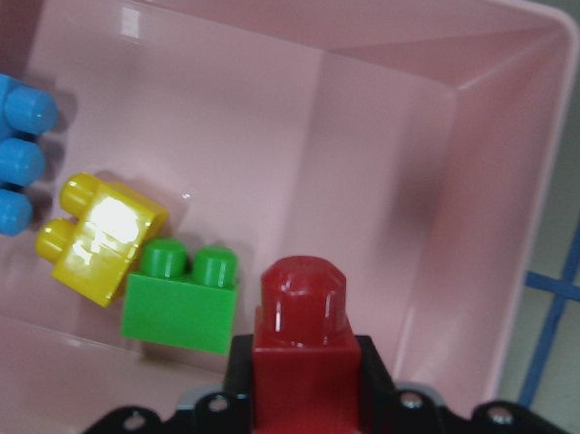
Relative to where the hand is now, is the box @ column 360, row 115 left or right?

The box @ column 360, row 115? right.

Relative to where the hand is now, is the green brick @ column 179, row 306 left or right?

The green brick @ column 179, row 306? left.

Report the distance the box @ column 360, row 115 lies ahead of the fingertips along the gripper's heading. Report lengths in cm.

Roughly 14.0 cm ahead of the tips.

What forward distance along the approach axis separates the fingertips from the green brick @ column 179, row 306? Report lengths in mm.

102 mm more.

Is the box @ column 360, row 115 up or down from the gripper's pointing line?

It's up in the gripper's frame.

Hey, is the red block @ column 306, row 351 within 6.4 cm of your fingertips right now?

yes

